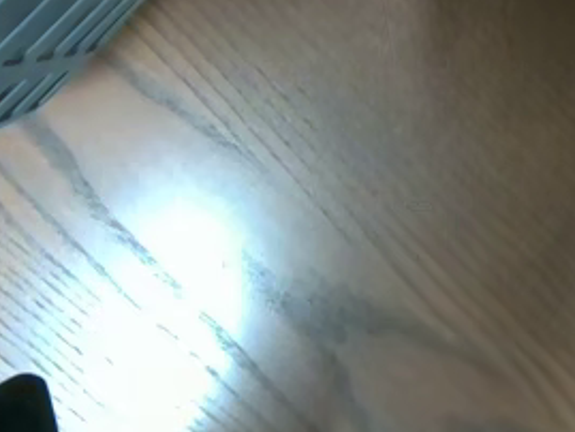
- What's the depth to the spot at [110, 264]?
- Somewhere near 0.332 metres.
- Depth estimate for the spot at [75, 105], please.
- Roughly 0.319 metres.
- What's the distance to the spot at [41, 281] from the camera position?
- The depth is 0.338 metres.
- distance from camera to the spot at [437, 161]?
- 0.307 metres from the camera.
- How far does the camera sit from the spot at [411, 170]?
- About 0.309 metres.
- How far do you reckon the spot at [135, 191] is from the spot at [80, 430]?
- It's about 0.120 metres.
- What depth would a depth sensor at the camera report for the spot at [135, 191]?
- Its depth is about 0.324 metres.
